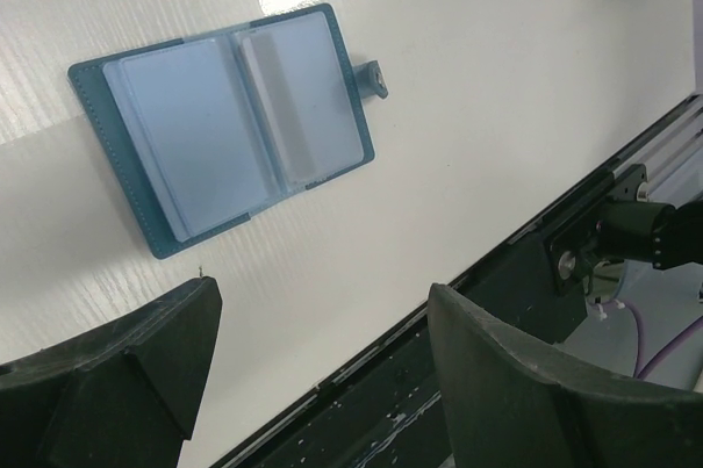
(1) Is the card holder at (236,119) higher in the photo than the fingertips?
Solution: Yes.
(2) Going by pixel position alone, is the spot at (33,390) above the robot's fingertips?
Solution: No.
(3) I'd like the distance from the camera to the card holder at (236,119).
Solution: 0.254 m from the camera.
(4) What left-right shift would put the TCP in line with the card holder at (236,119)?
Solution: 0.053 m to the left, approximately.
